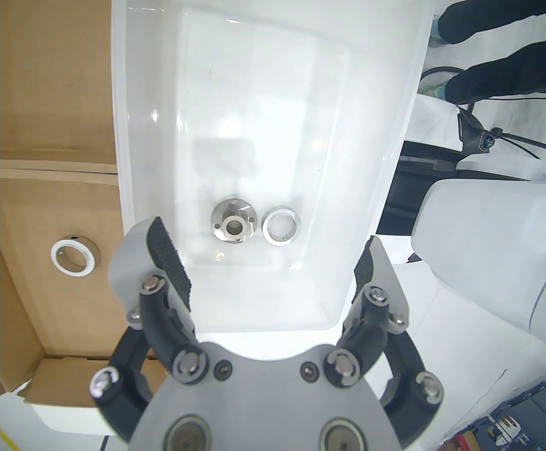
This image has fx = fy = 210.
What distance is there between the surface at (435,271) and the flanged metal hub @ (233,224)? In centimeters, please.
Approximately 34.6 centimeters.
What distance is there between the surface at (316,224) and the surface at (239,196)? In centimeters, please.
Approximately 10.9 centimeters.
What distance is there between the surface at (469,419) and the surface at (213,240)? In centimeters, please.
Approximately 476.9 centimeters.
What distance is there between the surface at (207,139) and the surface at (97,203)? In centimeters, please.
Approximately 14.4 centimeters.
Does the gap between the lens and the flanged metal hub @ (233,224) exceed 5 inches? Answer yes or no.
Yes
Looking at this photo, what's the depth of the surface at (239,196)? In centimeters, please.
24.3 centimeters from the camera.
